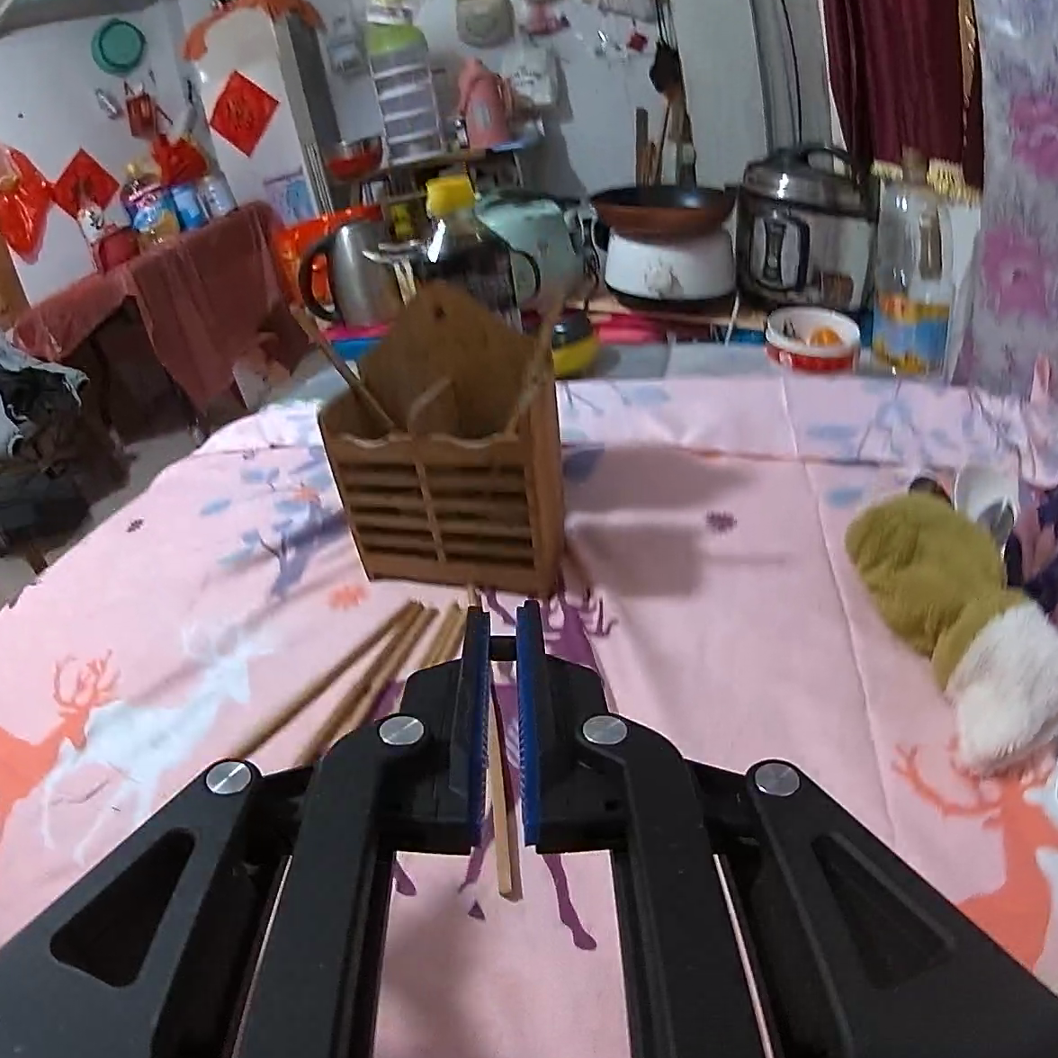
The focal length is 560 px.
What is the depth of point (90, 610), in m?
0.400
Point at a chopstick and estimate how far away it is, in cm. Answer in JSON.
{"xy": [396, 622], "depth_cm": 35.9}
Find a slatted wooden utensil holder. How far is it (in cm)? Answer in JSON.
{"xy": [456, 496], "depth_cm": 34.3}
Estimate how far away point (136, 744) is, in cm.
27.4
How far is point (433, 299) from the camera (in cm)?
34.4
